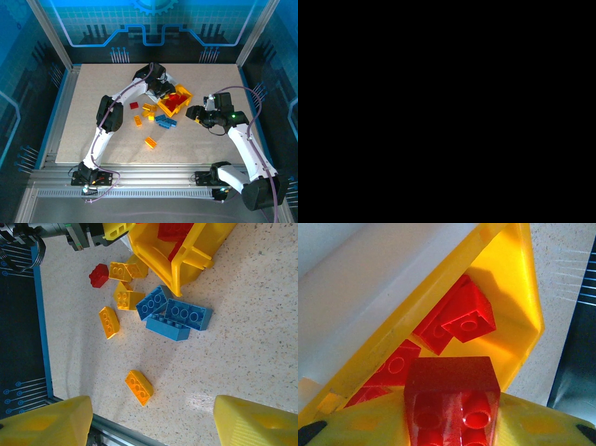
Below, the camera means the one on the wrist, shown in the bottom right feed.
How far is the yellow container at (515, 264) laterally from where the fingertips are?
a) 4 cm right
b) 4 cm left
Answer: a)
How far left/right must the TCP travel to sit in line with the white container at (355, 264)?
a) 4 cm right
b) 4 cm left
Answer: b)
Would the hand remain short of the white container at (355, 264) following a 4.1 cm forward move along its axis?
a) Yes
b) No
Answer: b)
